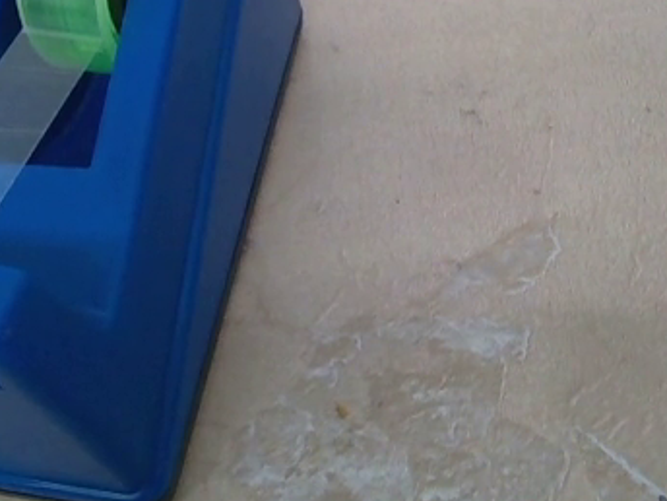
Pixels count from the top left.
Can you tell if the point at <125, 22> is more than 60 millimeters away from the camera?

Yes

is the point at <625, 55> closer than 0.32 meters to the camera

Yes

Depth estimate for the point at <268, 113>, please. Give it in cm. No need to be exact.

20 centimeters

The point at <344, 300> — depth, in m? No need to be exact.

0.18 meters

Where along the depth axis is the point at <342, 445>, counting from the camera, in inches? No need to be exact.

6 inches

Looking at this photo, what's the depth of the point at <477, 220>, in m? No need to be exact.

0.19 meters

